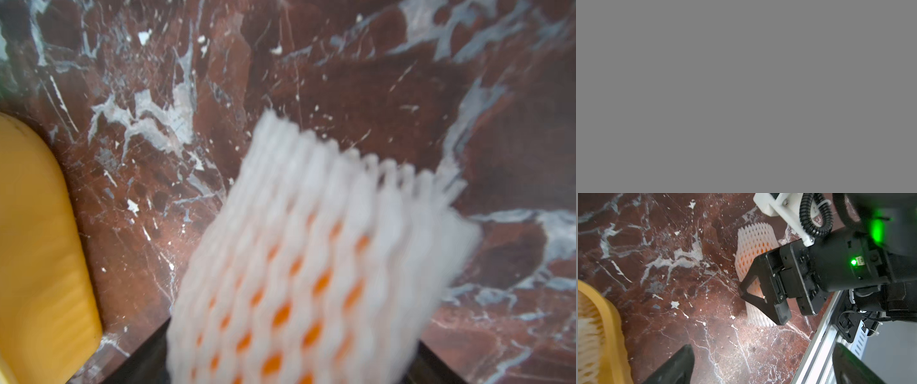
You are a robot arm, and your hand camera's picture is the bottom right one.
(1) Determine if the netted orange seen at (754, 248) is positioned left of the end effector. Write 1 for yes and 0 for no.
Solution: 1
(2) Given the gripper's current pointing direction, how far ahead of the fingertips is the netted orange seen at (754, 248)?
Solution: Approx. 13.3 centimetres.
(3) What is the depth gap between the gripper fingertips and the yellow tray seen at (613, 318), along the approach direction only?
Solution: Approx. 3.5 centimetres.
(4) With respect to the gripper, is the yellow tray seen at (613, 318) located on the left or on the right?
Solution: Left.
